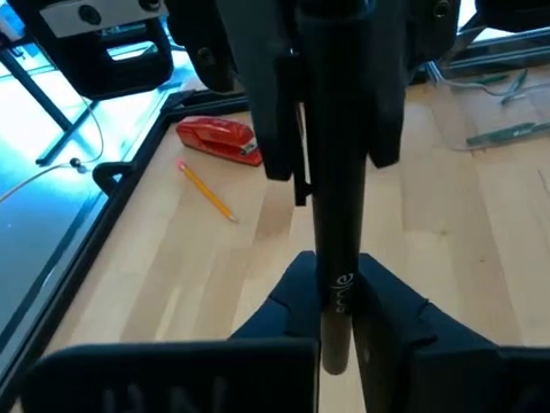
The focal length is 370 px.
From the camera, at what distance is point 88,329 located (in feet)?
1.547

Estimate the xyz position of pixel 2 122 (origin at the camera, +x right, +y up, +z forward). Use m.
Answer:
(-2.539, 0.789, 3.688)

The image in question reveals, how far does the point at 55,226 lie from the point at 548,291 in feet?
8.387

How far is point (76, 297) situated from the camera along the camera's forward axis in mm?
515

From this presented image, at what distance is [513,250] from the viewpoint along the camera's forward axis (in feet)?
1.183

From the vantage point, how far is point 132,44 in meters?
0.140

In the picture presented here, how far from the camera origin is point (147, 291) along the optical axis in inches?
19.04

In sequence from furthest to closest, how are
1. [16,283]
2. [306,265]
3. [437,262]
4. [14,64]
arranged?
[14,64] → [16,283] → [437,262] → [306,265]

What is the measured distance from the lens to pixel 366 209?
0.459 metres

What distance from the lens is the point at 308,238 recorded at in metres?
0.459

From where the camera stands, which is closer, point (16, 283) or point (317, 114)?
point (317, 114)

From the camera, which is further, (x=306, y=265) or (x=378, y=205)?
(x=378, y=205)

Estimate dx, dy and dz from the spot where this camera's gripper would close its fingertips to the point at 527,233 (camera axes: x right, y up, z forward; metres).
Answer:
(0.247, -0.008, 0.260)

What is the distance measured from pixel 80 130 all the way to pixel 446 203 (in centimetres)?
328.4

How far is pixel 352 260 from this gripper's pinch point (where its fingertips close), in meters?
0.025

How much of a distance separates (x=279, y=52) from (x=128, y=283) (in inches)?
19.54

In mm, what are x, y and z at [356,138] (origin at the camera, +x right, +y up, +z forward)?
(15, 12, 65)

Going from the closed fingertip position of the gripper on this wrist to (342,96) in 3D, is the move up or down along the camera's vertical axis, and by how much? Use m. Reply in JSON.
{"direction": "up", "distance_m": 0.038}

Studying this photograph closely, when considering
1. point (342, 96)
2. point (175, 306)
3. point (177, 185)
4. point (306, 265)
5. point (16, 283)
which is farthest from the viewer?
point (16, 283)

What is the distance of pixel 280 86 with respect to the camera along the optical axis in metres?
0.065

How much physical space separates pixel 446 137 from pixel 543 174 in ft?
0.438

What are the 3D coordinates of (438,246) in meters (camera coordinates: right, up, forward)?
(0.180, -0.043, 0.393)

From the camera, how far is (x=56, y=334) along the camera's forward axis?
1.581ft

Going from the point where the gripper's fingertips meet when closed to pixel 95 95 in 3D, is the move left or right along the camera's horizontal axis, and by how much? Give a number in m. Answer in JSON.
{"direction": "left", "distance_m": 0.089}

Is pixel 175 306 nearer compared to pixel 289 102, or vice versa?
pixel 289 102

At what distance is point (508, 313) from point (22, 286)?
7.689 ft

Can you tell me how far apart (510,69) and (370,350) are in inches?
25.34
